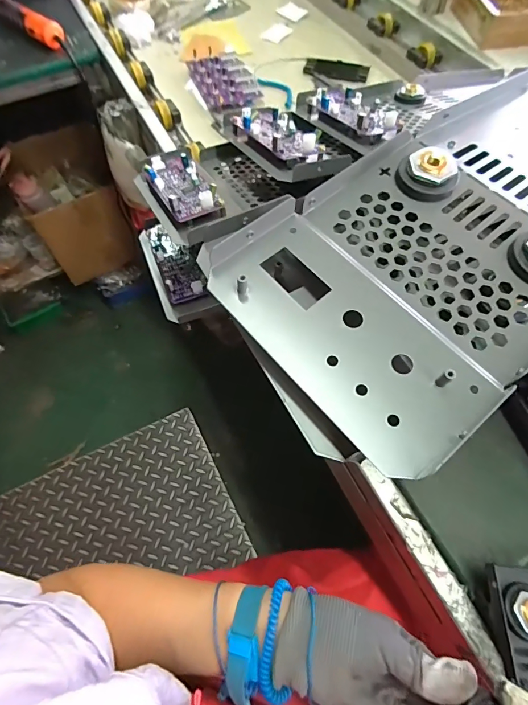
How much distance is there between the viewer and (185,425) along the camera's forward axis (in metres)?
1.170

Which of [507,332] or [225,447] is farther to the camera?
[225,447]

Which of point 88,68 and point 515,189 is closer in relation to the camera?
point 515,189

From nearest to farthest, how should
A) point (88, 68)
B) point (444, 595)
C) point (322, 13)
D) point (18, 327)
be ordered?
point (444, 595)
point (88, 68)
point (322, 13)
point (18, 327)

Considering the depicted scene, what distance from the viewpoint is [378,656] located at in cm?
25.7

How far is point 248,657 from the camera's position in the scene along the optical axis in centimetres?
27.2

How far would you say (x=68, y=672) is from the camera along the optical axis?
0.188 meters

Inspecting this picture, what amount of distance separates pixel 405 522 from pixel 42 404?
3.978ft

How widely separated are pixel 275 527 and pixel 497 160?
93.8cm

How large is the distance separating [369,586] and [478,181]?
1.417ft

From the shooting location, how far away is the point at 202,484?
109.3cm

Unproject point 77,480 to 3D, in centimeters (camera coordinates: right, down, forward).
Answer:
(-52.8, 36.2, 110.4)

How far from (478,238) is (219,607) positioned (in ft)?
1.042

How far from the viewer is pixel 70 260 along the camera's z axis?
1221 mm

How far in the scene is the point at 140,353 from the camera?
1283 mm

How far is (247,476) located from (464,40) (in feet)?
3.642

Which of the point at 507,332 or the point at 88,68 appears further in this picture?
the point at 88,68

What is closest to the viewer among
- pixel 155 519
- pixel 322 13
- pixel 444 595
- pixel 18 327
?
pixel 155 519

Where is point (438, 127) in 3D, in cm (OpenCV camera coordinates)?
(12.5, -16.1, 27.9)

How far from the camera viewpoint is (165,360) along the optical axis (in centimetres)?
126.9

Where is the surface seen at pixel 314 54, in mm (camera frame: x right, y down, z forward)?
(114, -675, 882)

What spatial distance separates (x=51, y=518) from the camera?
1.059m
